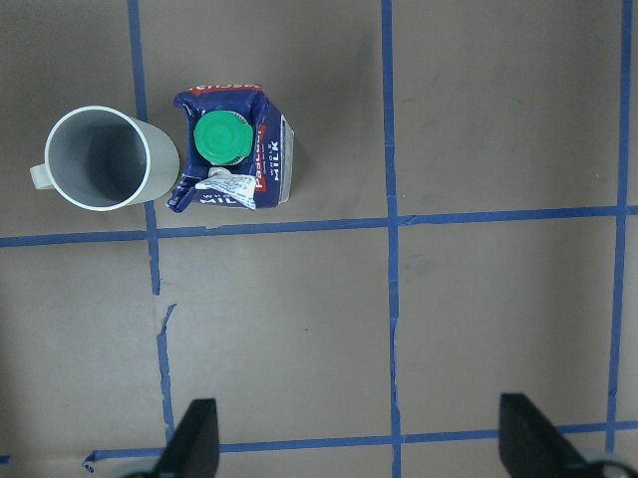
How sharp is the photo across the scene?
Mostly sharp, with the gripper tips blurry.
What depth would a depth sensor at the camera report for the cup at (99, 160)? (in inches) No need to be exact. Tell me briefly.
Close to 18in.
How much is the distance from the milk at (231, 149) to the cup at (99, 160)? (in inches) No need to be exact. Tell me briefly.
Close to 9in.
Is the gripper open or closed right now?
It's open.
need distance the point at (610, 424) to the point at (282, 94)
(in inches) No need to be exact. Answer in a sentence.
It comes to 20in.
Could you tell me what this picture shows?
A white mug lies on its side next to a dark blue carton with a green cap, on a grey-brown surface marked with a grid of blue tape.
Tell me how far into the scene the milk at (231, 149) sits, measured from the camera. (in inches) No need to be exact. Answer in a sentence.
It's roughly 11in from the lens.
